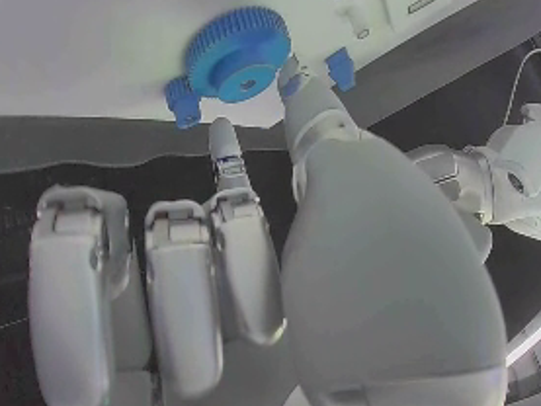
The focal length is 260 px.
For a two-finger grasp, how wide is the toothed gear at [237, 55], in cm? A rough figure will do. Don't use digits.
Six centimetres
